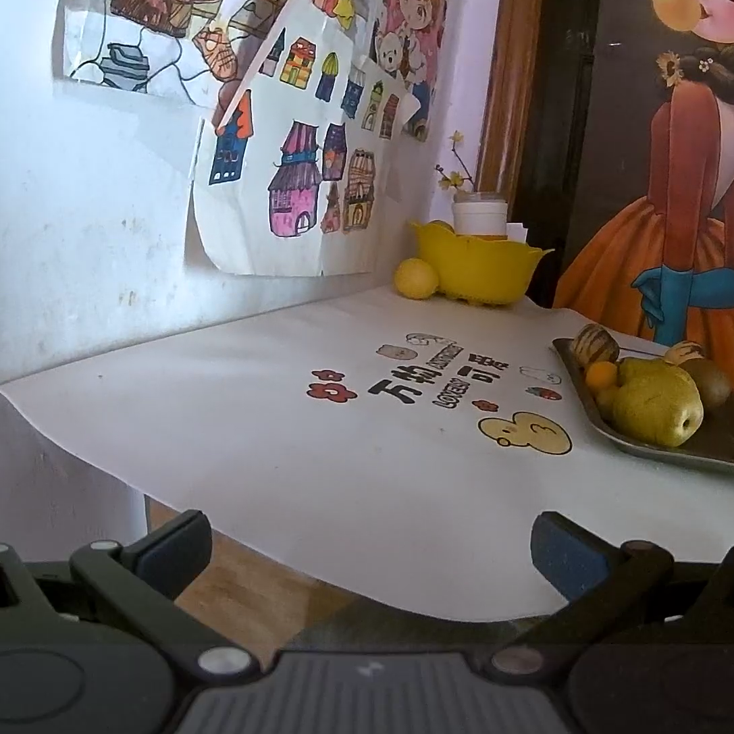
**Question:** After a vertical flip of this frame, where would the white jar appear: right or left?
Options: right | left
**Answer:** right

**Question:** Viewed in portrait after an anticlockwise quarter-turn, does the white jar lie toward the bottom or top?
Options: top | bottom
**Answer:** top

